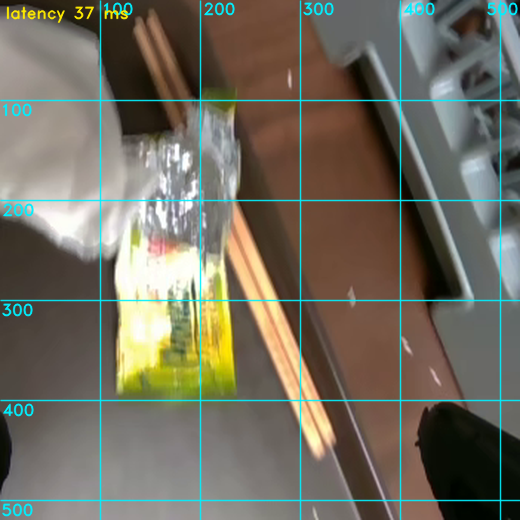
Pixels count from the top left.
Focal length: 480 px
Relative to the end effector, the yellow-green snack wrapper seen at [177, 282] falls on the left.
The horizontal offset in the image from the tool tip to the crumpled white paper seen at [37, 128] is 3 inches to the left.
